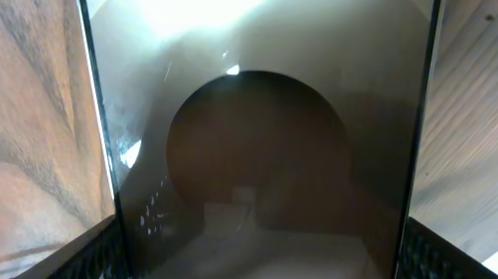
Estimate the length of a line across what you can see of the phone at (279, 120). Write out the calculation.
Real span ~ 7.9 cm
Endpoints: (99, 120), (421, 120)
Span in pixels = 421 - 99 = 322 px
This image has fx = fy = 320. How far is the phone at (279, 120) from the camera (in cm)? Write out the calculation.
Depth = focal length * real span / span in pixels = 320 * 7.9 / 322 = 7.9 cm
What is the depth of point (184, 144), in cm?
8.1
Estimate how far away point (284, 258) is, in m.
0.089
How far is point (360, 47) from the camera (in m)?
0.074
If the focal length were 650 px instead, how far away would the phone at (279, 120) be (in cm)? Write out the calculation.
Depth = focal length * real span / span in pixels = 650 * 7.9 / 322 = 15.9 cm
